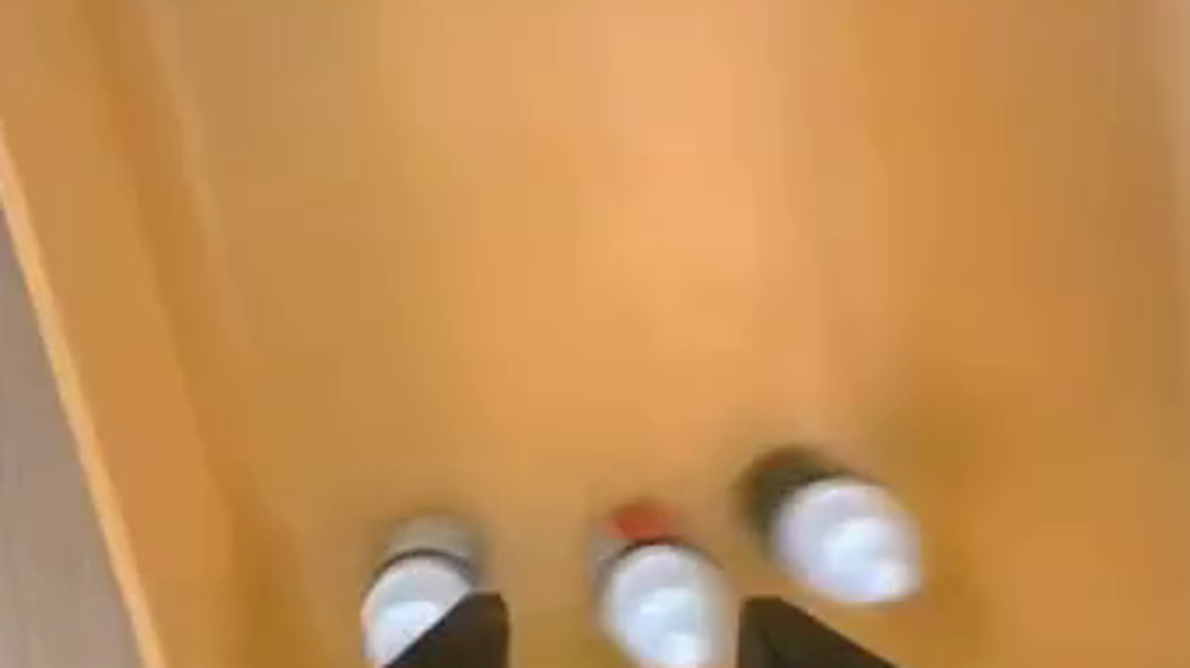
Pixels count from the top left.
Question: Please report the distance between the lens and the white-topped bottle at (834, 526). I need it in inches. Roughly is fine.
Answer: I'd say 7 inches.

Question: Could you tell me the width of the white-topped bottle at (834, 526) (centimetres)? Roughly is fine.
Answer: Best guess: 2 centimetres.

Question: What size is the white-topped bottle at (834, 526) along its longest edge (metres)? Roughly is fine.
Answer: Estimated 0.03 metres.

